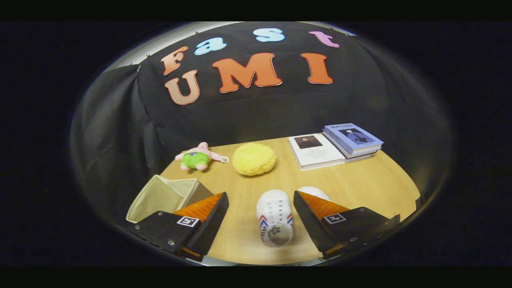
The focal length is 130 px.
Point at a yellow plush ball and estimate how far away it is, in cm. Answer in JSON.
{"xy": [255, 157], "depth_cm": 42.8}
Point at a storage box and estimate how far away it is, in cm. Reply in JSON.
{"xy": [166, 194], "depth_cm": 29.9}
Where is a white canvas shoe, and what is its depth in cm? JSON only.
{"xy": [312, 190], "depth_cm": 31.5}
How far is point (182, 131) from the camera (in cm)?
85.4
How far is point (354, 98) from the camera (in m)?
0.629
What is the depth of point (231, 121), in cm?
79.5
